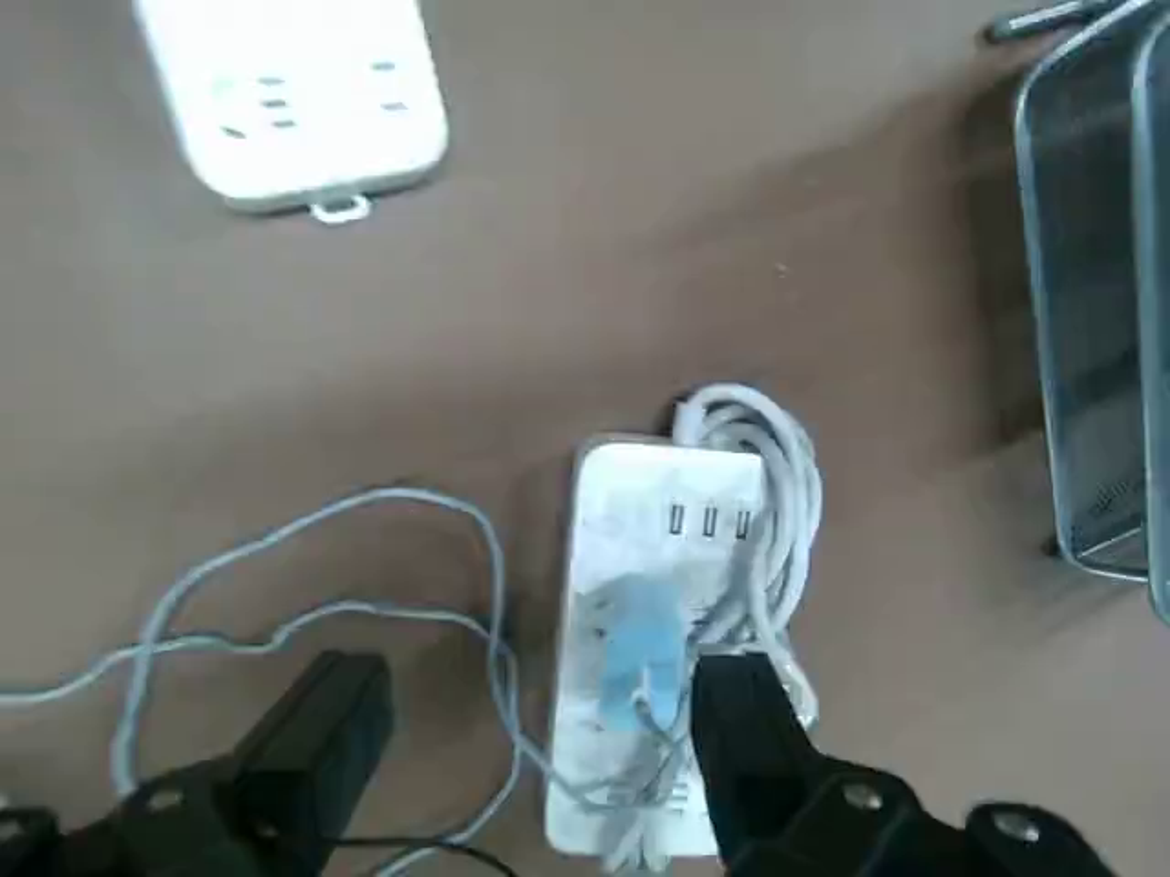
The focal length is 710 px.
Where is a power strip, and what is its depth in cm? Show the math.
Pixel: (306, 101)
Edges: (170, 112), (445, 112)
Apparent size = 445 - 170 = 275 px
Actual size ~ 8.3 cm
Depth = focal length * actual size / apparent size = 710 * 8.3 / 275 = 21.4 cm
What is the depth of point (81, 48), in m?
0.221
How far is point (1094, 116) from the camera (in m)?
0.292
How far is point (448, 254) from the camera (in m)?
0.270
